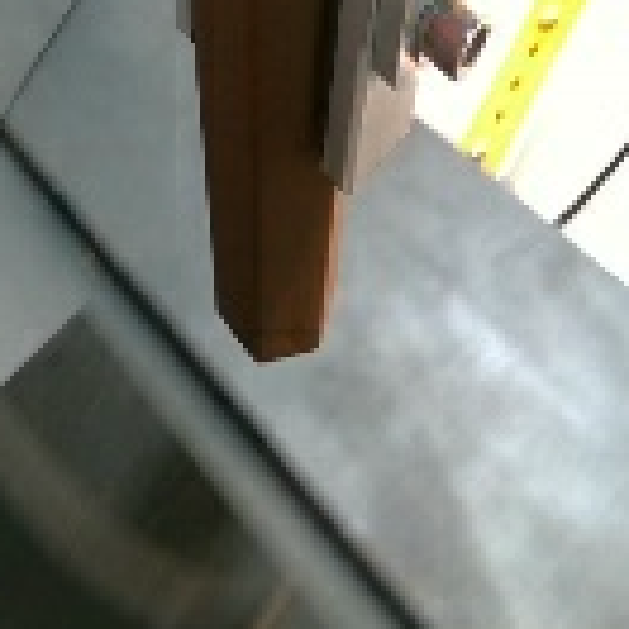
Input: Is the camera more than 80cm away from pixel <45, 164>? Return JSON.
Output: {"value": false}
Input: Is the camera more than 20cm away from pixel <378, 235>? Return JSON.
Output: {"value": true}
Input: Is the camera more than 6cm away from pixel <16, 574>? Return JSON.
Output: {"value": true}
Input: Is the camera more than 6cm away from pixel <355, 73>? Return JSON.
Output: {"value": true}
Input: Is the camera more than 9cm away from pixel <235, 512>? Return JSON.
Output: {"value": true}
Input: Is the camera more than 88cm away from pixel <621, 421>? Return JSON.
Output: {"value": false}
